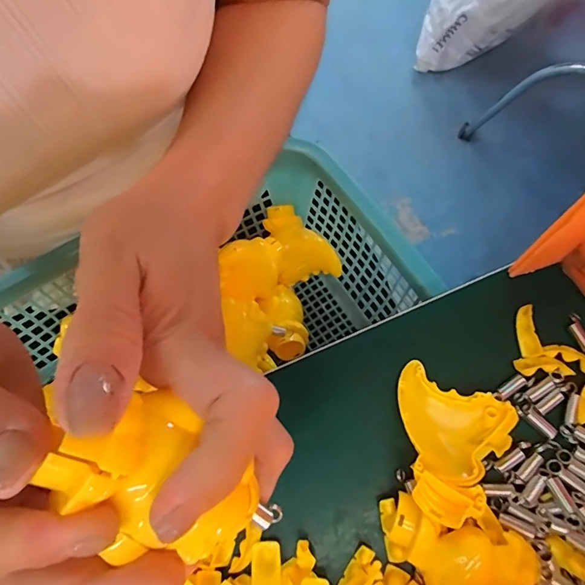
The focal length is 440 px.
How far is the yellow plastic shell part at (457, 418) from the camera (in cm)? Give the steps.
Edges: (397, 390), (511, 443)
Real size ≈ 6.4 cm
Size in the image = sqrt((511 - 397)^2 + (443 - 390)^2) = 126 px
Depth = focal length * real size / size in the image = 440 * 6.4 / 126 = 22.3 cm
